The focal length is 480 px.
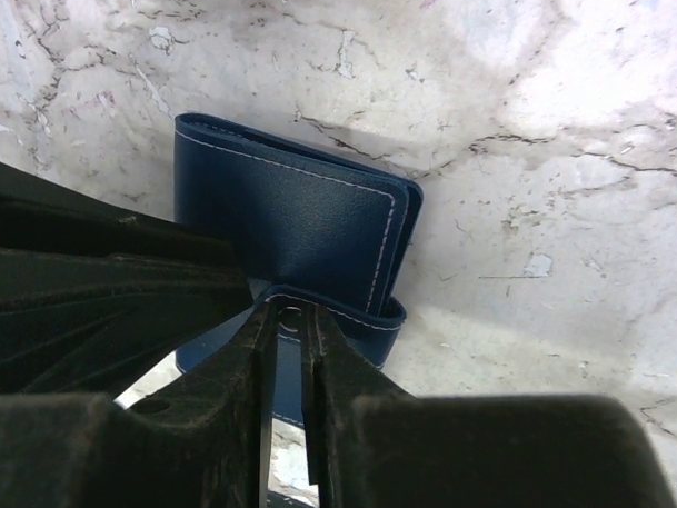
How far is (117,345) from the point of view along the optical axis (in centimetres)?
12.4

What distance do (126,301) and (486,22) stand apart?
10.8cm

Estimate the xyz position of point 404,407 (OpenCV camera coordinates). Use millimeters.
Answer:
(5, 11, 34)

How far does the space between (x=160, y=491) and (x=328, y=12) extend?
11.7 cm

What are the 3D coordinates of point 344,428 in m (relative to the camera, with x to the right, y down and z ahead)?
(0.000, 0.015, 0.040)

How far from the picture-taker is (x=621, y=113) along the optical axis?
4.50 inches

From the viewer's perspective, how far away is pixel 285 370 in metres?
0.167

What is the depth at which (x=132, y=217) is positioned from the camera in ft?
0.419

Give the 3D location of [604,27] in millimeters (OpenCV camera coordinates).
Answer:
(58, -50, 107)

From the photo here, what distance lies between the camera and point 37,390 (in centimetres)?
11.5

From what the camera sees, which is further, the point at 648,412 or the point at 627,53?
the point at 648,412

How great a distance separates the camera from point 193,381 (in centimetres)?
8.3

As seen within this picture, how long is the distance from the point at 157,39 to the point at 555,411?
15.0cm

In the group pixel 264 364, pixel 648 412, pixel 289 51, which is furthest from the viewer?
pixel 648 412

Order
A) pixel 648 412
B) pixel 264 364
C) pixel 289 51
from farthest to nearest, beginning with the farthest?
pixel 648 412 > pixel 289 51 > pixel 264 364

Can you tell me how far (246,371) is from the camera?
0.291 feet

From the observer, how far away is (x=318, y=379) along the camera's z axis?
0.091m

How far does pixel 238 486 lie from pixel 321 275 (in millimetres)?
81

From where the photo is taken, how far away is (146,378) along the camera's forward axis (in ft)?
0.776

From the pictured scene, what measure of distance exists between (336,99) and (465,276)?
0.213 ft

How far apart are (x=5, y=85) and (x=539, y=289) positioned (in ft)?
0.653

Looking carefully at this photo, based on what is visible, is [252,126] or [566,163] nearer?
[566,163]
